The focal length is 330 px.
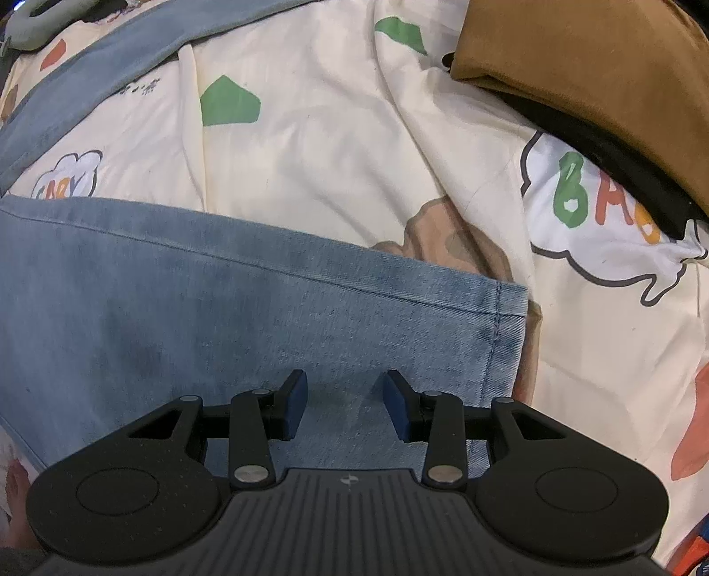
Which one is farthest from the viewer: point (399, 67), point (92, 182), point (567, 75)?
point (92, 182)

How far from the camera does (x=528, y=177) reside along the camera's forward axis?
166 mm

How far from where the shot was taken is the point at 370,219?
0.17m

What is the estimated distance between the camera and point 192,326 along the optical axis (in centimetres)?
17.5

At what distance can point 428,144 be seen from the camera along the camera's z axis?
17.2 centimetres

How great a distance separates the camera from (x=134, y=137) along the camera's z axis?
222mm

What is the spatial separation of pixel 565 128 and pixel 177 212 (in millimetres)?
248

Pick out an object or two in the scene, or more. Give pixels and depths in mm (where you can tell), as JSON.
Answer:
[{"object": "brown folded garment", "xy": [598, 89]}, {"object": "sheet", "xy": [333, 155], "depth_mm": 184}]

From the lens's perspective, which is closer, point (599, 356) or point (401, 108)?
point (599, 356)

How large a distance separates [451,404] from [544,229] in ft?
0.43

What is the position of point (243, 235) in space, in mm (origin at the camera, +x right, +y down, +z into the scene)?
(-60, -36, 174)

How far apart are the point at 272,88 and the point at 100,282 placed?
194mm

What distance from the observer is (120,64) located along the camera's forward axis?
0.26m

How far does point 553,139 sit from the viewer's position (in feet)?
0.53

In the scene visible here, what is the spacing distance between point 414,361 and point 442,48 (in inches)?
9.27

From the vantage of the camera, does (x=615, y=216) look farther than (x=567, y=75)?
Yes

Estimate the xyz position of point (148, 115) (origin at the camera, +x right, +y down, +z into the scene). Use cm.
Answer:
(-19.2, -17.3, 22.8)

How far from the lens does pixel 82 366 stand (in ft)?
0.60
